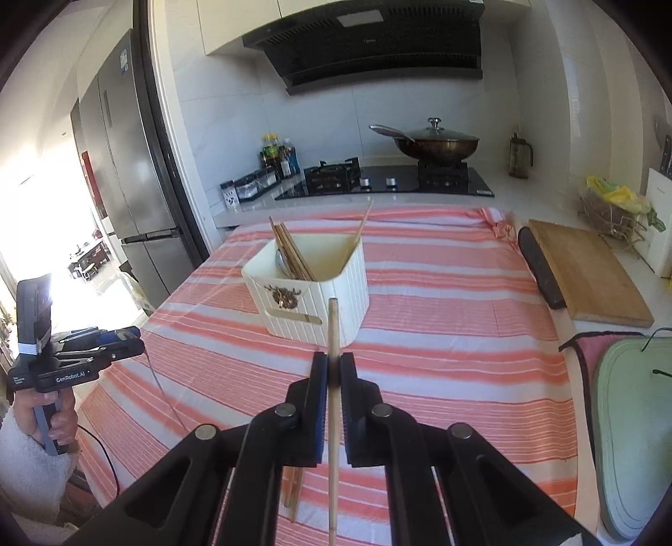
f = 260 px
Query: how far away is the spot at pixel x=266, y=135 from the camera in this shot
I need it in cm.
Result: 114.6 cm
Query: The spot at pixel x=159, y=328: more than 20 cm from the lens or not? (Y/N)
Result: Y
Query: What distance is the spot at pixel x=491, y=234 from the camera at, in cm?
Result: 54.8 cm
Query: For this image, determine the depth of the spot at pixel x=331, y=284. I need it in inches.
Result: 12.2 in
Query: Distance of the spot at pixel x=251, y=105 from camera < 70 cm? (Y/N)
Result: N
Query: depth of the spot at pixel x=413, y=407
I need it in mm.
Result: 281 mm
